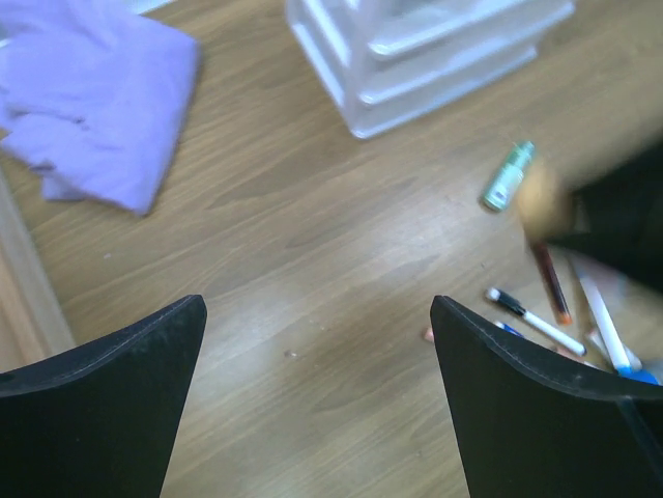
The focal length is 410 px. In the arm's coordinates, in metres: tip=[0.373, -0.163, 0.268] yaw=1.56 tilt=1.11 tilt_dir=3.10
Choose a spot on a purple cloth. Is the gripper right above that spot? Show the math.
Purple cloth: pixel (97, 78)
Where the gripper would land: (314, 333)
Gap right in the picture ≈ -0.211 m
Gap up in the picture ≈ 0.241 m
Picture right, in the arm's axes = (cos(yaw), sin(yaw)) = (cos(1.56), sin(1.56)) = (0.011, 1.000)
Picture up, in the arm's axes = (-sin(yaw), cos(yaw)) = (-1.000, 0.011)
Move = gap right × picture right + gap up × picture up = -0.211 × (0.011, 1.000) + 0.241 × (-1.000, 0.011) = (-0.243, -0.208) m
Goal = tip + move = (0.373, -0.163) + (-0.243, -0.208) = (0.130, -0.371) m
Distance to move = √((-0.243)² + (-0.208)²) = 0.320 m
Lined up (within 0.02 m)? 0.320 ≥ 0.02, so no
